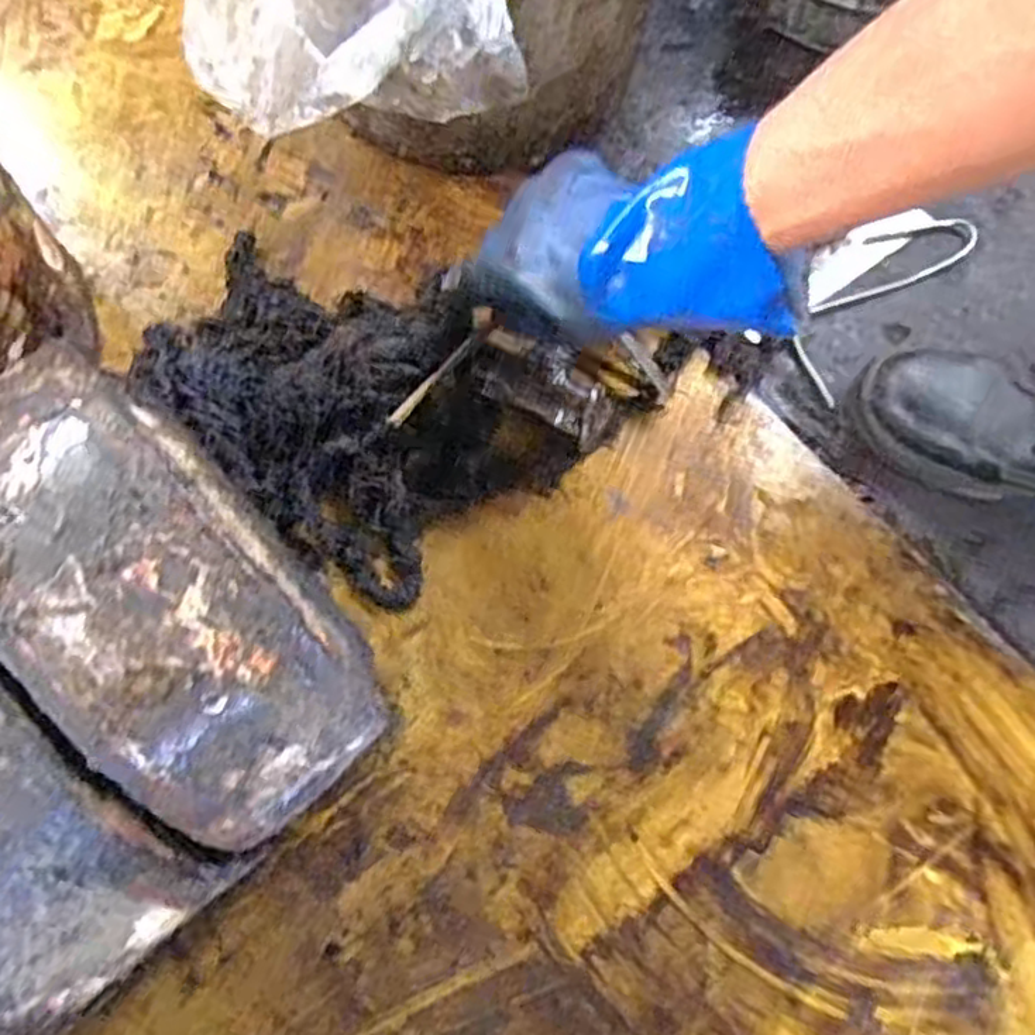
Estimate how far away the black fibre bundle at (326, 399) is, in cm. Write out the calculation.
Edges: (239, 232), (493, 498)
True size ~ 25.9 cm
Size in pixels = sqrt((493 - 239)**2 + (498 - 232)**2) = 368 px
Focal length ~ 870 px
Depth = focal length * true size / size in pixels = 870 * 25.9 / 368 = 61.2 cm
